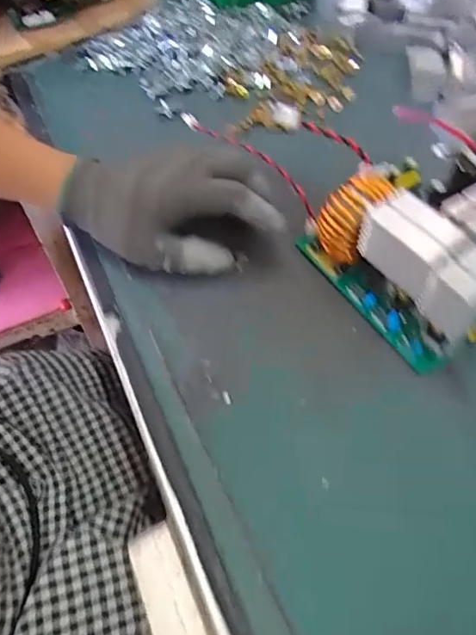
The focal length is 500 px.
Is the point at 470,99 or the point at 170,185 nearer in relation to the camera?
the point at 170,185

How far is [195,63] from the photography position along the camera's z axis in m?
0.497

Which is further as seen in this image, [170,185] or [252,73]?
[252,73]

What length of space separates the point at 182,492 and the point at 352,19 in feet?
1.701

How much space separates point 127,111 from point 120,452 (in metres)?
0.335

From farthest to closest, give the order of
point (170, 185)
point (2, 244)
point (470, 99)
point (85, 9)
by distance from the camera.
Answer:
point (2, 244) → point (85, 9) → point (470, 99) → point (170, 185)

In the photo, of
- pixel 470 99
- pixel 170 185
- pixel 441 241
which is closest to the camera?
pixel 441 241

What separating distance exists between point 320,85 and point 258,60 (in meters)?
0.073

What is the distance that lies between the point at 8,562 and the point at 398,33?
2.028 ft

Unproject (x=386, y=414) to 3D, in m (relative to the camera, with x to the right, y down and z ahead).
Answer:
(0.085, 0.054, 0.292)

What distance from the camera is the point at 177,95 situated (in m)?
0.466

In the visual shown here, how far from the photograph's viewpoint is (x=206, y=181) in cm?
31.8

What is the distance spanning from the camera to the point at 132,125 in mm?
455

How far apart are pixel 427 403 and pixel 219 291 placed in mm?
148

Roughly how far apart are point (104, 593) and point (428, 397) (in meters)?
0.286

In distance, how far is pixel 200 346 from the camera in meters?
0.324

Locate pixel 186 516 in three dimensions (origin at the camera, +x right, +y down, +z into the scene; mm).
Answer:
(-26, 101, 272)

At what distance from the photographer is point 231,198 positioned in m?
0.315

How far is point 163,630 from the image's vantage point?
287 mm

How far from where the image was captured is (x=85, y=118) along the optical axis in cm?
46.4

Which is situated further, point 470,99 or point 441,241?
point 470,99

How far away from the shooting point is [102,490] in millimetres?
503

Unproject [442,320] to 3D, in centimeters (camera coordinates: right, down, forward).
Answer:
(11.5, 0.1, 27.8)
